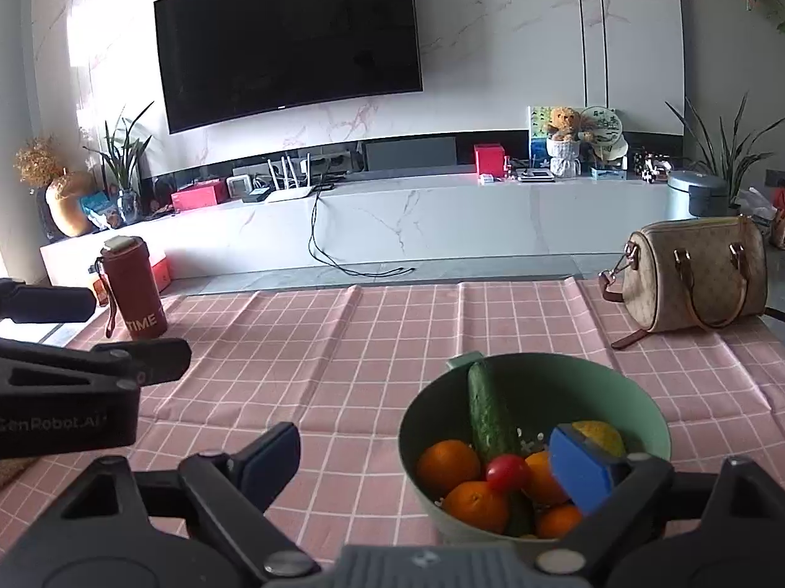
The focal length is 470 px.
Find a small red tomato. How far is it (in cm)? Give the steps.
Position in the image: (508, 473)
Opposite edges: (486, 466), (528, 480)
Apparent span = sqrt((528 - 486)**2 + (480 - 466)**2) = 44 px
Actual span ~ 2.8 cm
Distance from the camera = focal length * actual span / apparent span = 470 * 2.8 / 44 = 29.9 cm
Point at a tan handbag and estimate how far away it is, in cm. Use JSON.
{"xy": [697, 274], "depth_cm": 50.3}
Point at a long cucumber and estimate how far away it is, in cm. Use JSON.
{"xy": [486, 417], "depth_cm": 34.4}
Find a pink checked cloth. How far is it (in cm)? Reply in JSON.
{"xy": [372, 349], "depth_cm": 57.0}
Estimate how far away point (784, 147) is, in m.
1.713
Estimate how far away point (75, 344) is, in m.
0.648
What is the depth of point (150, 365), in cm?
16.5
